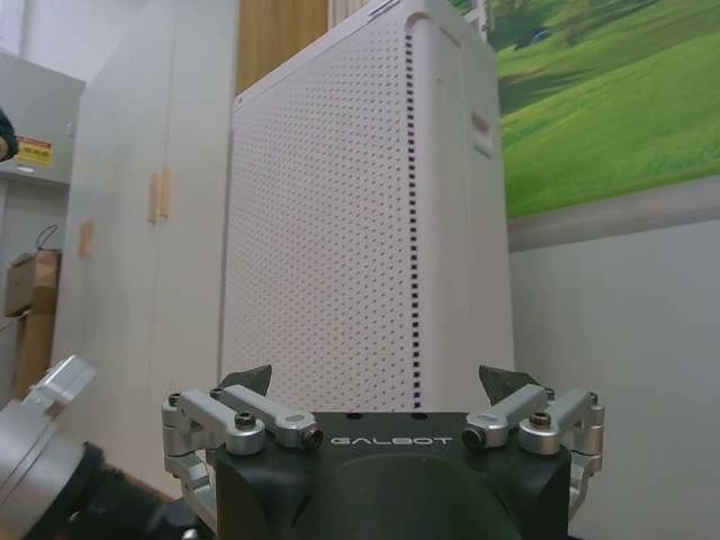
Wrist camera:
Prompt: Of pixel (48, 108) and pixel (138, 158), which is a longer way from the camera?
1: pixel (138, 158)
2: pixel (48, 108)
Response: 2

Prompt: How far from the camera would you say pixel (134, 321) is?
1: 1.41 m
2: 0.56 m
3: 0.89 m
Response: 1

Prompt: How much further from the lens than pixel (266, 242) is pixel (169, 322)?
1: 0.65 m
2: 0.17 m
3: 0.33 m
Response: 3

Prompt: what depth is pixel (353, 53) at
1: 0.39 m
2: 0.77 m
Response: 2

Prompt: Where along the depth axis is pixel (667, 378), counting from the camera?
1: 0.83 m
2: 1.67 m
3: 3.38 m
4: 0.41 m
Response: 1

